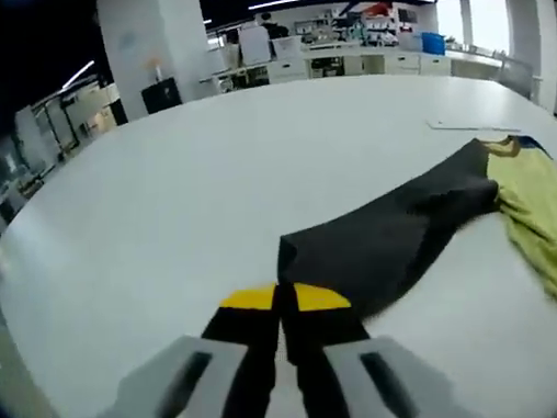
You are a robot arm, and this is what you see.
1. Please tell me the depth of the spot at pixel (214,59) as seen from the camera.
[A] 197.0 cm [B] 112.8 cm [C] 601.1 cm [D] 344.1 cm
A
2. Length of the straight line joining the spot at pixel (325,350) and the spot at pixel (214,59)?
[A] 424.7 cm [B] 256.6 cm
B
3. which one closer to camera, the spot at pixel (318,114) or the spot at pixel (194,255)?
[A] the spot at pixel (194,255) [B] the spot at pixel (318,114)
A
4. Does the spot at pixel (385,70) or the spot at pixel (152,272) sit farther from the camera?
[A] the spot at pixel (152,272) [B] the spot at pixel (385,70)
B
